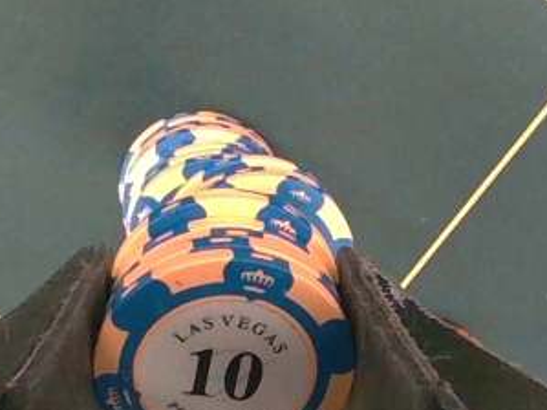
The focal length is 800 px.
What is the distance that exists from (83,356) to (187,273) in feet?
0.061

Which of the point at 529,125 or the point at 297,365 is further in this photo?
the point at 529,125

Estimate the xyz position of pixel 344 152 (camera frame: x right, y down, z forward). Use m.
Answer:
(0.018, -0.014, 0.206)

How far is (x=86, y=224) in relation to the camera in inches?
8.16

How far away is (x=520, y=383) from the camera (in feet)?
0.291

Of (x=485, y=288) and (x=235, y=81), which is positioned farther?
(x=485, y=288)

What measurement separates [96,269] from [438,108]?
0.108m

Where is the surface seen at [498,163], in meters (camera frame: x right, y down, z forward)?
(0.058, -0.011, 0.211)

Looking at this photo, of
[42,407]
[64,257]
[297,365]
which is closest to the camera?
[42,407]

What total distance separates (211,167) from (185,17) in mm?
51

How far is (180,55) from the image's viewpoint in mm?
192

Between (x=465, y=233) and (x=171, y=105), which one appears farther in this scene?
(x=465, y=233)

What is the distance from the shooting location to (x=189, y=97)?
0.644 feet

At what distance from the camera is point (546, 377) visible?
0.240 metres

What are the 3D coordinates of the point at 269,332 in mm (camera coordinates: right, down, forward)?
(-1, 19, 119)

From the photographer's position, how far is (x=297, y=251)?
12.6 cm

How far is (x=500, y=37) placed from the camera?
0.197 meters

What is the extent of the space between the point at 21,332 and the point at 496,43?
142 mm

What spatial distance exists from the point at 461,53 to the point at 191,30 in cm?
6.7

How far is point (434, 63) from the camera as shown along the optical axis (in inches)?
7.80

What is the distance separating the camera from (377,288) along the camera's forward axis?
124 mm

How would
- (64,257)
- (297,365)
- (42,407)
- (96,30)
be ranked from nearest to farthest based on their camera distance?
1. (42,407)
2. (297,365)
3. (96,30)
4. (64,257)

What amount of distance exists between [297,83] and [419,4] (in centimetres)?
3.5
